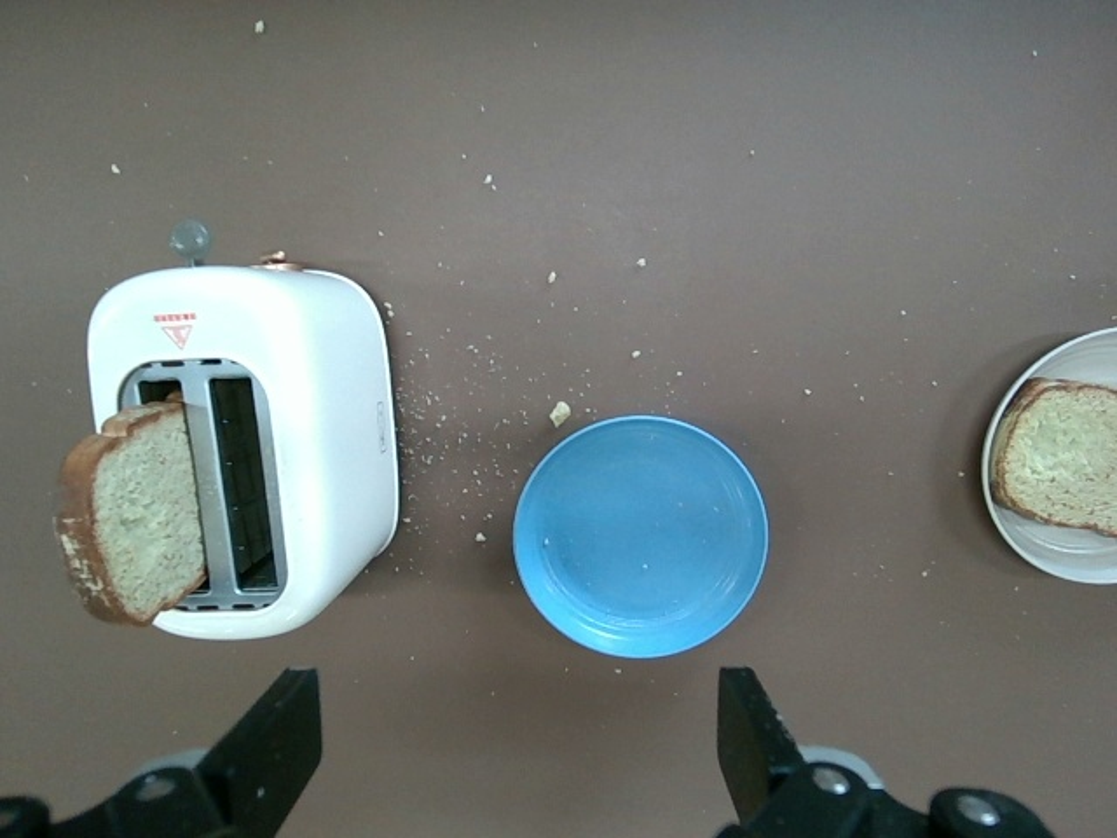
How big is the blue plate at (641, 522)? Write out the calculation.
Actual size ~ 19.7 cm
Edge pixels: (513, 536), (767, 536)
Apparent size = 767 - 513 = 254 px
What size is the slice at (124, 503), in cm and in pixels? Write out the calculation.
Actual size ~ 10.6 cm
Edge pixels: (114, 416), (140, 624)
Apparent size = sqrt((140 - 114)**2 + (624 - 416)**2) = 210 px
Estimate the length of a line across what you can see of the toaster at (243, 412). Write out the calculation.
Actual size ~ 21.5 cm
Edge pixels: (229, 268), (265, 636)
Apparent size = sqrt((265 - 229)**2 + (636 - 268)**2) = 370 px
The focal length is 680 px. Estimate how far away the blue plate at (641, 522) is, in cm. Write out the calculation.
Depth = focal length * actual size / apparent size = 680 * 19.7 / 254 = 52.7 cm
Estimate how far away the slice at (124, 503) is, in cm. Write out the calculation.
Depth = focal length * actual size / apparent size = 680 * 10.6 / 210 = 34.3 cm
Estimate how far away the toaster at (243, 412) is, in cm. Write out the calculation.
Depth = focal length * actual size / apparent size = 680 * 21.5 / 370 = 39.5 cm
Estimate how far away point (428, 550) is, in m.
0.56
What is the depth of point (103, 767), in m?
0.61
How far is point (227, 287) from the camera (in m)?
0.37
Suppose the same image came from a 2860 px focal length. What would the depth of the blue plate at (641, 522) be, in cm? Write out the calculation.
Depth = focal length * actual size / apparent size = 2860 * 19.7 / 254 = 221.8 cm
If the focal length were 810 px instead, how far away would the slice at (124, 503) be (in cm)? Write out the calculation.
Depth = focal length * actual size / apparent size = 810 * 10.6 / 210 = 40.9 cm
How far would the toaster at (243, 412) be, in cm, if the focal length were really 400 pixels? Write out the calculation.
Depth = focal length * actual size / apparent size = 400 * 21.5 / 370 = 23.2 cm
